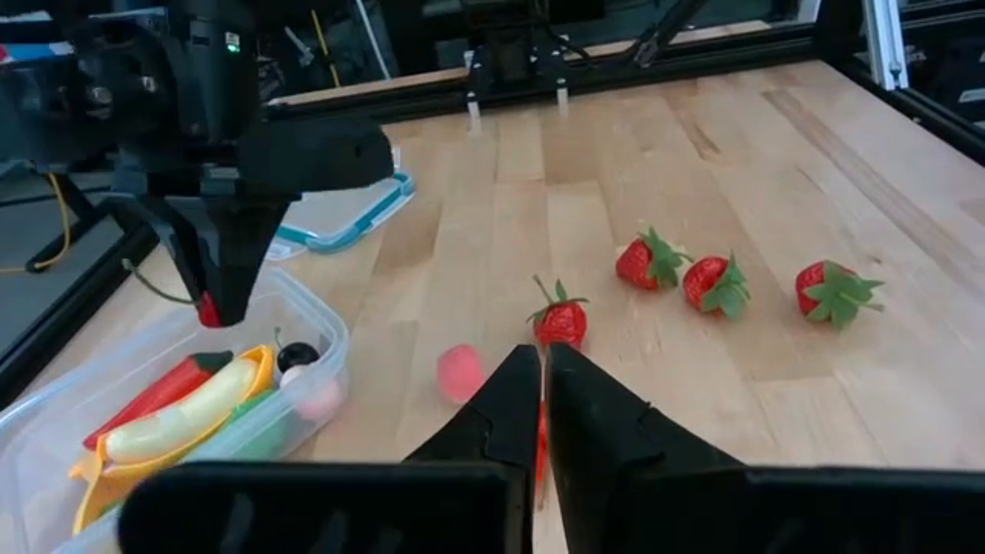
Give me the in-plane correction for aiming the gripper at the tupperware at <46, 423>. [cm]
=> Aiming the tool tip at the tupperware at <46, 423> without moving forward requires 26.4 cm left and 11.4 cm down.
How far must you still advance to be level with the tupperware at <46, 423>? [cm]
=> The fingertips would come level with the tupperware at <46, 423> after a forward move of 13.6 cm.
From what the wrist cam shows, up or down to be dead-on the red pepper at <196, 368>?
=> To point straight at the red pepper at <196, 368>, the robot's hand shifts in its camera picture down.
In gripper-forward terms, how far away is the green-capped strawberry at <716, 291> from the tips? [cm]
=> The approach-axis offset between the TCP and the green-capped strawberry at <716, 291> is 17.1 cm.
Do I correct left or right to get aligned with the red pepper at <196, 368>?
=> From the hand's current position, the red pepper at <196, 368> is to the left.
What's the forward offset of the red pepper at <196, 368> from the fingertips along the tool axis? [cm]
=> The approach depth from the fingertips to the red pepper at <196, 368> is about 16.2 cm.
does the tool need to go right to center on the green-capped strawberry at <716, 291>
=> Yep.
